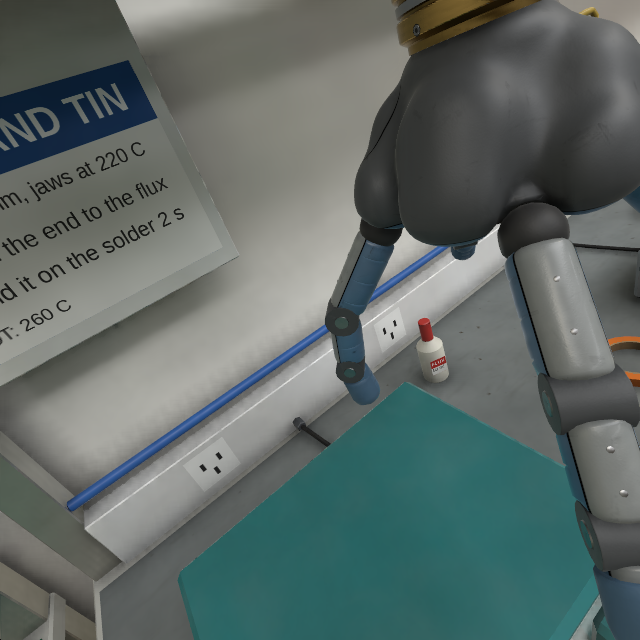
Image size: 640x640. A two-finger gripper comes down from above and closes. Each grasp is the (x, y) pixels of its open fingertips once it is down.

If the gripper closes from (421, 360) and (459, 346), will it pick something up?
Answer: No

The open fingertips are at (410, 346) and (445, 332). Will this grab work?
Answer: Yes

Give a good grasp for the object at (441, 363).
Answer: [[409, 344], [446, 336]]

